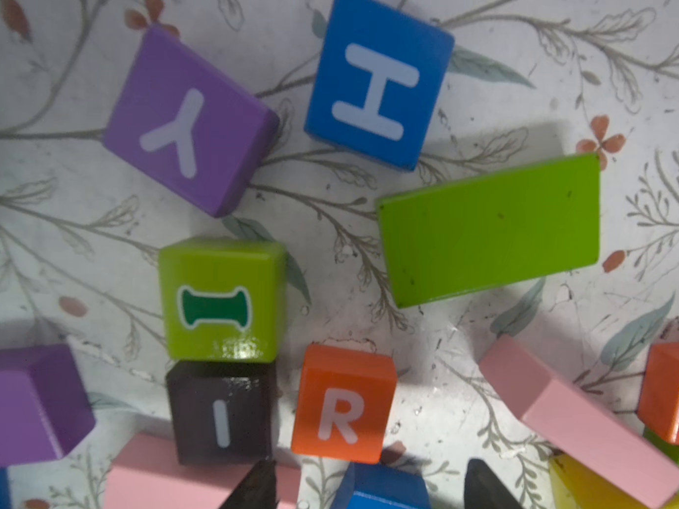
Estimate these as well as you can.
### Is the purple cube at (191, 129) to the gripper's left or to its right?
That's left.

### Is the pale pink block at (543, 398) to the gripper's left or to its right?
That's right.

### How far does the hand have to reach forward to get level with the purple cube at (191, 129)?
Close to 2.8 centimetres.

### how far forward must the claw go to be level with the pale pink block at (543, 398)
Still 0.7 centimetres.

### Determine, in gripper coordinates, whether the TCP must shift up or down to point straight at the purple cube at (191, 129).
The gripper should go up.

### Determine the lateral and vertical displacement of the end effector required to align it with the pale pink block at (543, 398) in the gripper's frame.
It's 4.6 centimetres right and 2.1 centimetres up.

